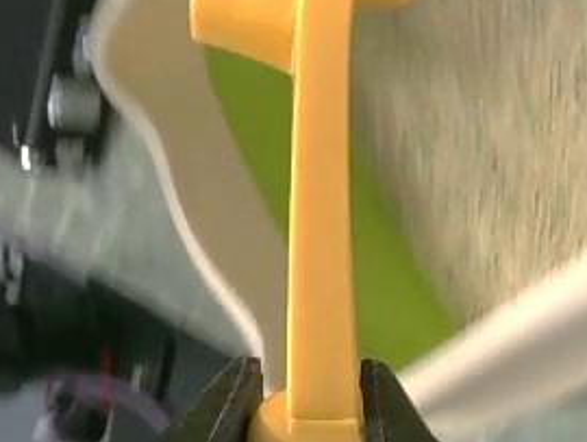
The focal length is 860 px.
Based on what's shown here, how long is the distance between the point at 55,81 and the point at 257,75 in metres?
0.248

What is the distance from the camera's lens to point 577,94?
0.394m

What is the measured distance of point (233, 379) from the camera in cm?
13.0

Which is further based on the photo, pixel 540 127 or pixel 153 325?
pixel 153 325

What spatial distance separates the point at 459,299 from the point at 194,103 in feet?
0.559

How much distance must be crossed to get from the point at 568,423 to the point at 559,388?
4.90 inches

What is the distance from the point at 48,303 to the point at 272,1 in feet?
1.786

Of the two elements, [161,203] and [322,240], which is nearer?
[322,240]

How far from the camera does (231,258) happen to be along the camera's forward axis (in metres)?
0.401

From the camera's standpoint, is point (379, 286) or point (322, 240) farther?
point (379, 286)

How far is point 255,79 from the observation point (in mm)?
456

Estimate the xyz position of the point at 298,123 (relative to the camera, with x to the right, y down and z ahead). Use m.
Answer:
(0.001, -0.015, 0.136)

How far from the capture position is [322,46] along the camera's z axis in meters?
0.143

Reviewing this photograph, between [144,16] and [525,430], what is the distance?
0.281 m

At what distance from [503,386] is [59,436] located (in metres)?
0.493

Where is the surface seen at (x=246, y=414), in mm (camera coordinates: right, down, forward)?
(-6, 26, 115)

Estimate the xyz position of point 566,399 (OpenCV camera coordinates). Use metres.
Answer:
(0.139, 0.091, 0.424)

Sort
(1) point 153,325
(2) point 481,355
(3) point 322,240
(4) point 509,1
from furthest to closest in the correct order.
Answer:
(1) point 153,325
(4) point 509,1
(2) point 481,355
(3) point 322,240

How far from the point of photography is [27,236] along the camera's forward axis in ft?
2.525

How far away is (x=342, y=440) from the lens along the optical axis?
0.345ft

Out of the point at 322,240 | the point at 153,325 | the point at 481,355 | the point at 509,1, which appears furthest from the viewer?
the point at 153,325

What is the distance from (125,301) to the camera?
0.667m

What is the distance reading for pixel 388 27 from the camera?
461 millimetres
